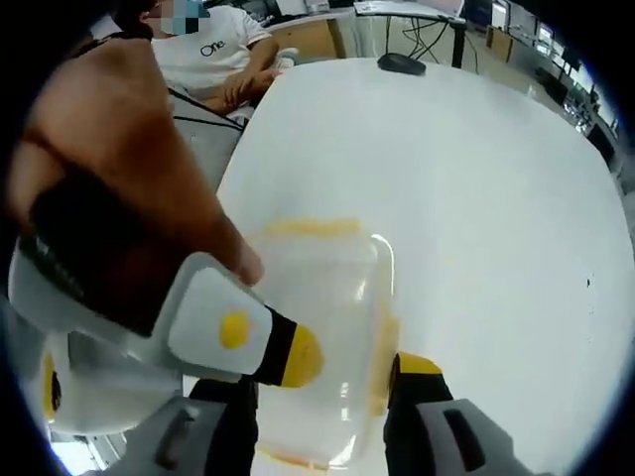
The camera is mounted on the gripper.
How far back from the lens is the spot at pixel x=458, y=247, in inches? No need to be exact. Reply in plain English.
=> Seen from the camera, the spot at pixel x=458, y=247 lies at a depth of 7in.
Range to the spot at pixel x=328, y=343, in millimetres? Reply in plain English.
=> From the viewpoint of this photo, the spot at pixel x=328, y=343 is 181mm away.
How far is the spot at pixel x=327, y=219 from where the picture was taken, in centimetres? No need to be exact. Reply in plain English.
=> The distance from the camera to the spot at pixel x=327, y=219 is 22cm.
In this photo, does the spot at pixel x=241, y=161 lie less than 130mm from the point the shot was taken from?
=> Nope.
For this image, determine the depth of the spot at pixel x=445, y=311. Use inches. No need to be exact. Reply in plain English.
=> The z-distance from the camera to the spot at pixel x=445, y=311 is 6in.
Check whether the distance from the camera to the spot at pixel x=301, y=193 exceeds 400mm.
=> Nope.
